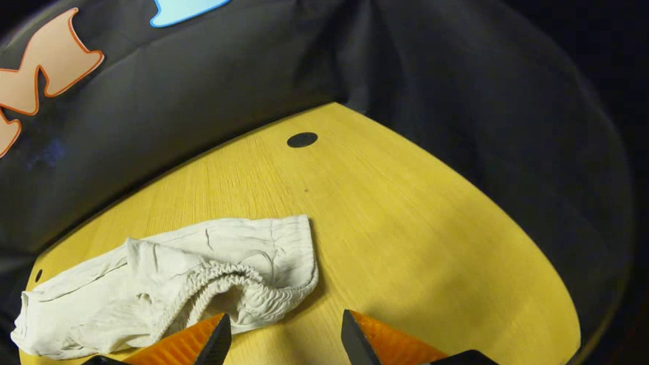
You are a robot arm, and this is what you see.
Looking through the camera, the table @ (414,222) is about 24.6 cm away.
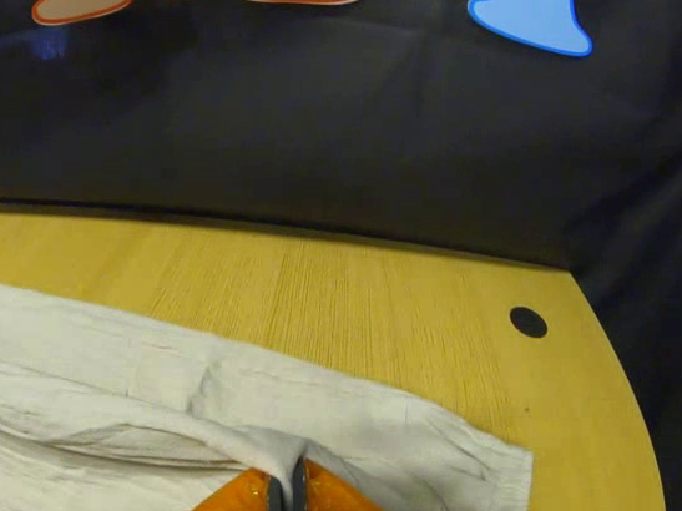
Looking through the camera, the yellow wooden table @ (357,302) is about 45.0 cm away.
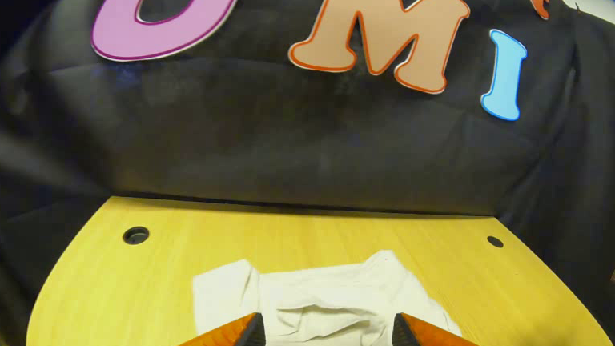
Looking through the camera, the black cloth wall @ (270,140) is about 43.3 cm away.
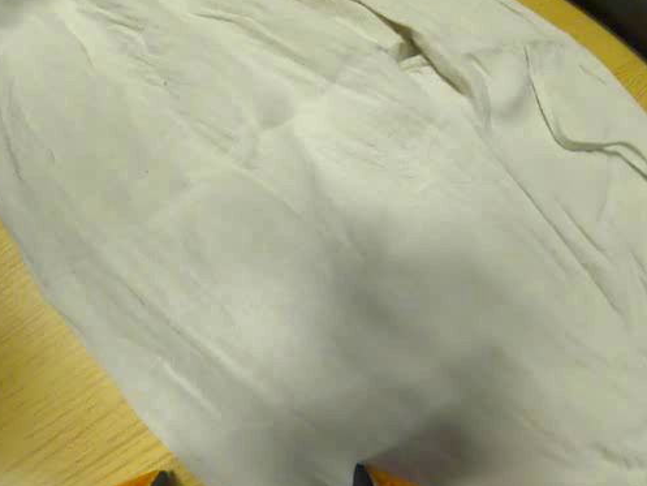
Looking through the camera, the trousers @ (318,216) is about 15.8 cm away.
